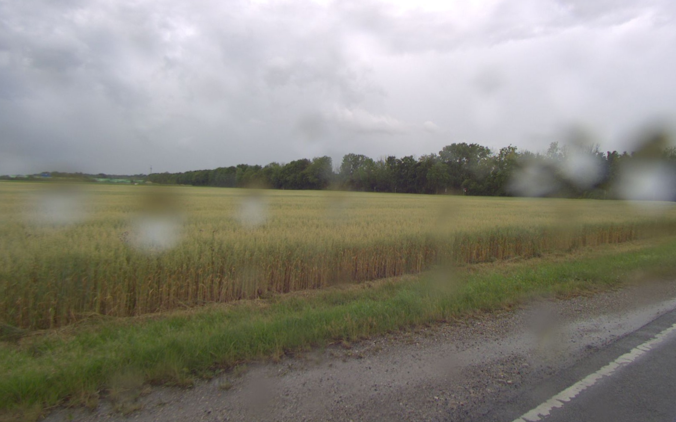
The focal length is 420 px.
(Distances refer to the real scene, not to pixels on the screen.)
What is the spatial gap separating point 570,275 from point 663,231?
17.2 metres

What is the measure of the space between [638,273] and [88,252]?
949 cm

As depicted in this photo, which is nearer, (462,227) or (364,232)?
(364,232)

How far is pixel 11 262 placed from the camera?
20.2 ft

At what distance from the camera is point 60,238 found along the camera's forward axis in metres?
6.97

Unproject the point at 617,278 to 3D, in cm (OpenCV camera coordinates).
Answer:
(500, 116, 741)

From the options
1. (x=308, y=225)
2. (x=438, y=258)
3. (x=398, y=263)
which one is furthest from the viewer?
(x=308, y=225)

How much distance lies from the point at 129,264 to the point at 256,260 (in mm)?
1958

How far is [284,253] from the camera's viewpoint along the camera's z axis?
7.98 metres

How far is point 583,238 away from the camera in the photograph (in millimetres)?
15182

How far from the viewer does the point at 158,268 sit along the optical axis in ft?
21.5

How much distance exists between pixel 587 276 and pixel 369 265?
4.20m

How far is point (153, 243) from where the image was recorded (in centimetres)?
715

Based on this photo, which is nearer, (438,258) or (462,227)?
(438,258)

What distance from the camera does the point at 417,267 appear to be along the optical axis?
988cm

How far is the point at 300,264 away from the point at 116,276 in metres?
3.01

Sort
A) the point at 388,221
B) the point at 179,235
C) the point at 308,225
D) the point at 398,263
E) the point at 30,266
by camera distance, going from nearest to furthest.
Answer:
the point at 30,266
the point at 179,235
the point at 398,263
the point at 308,225
the point at 388,221

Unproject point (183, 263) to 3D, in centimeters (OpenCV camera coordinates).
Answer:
(-245, 80, 694)

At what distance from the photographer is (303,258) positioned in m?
8.33

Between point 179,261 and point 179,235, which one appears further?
point 179,235

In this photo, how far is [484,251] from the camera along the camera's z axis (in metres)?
11.4

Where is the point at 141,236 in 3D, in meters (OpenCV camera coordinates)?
(-3.43, 0.43, 7.63)

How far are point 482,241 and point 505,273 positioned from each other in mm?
2700
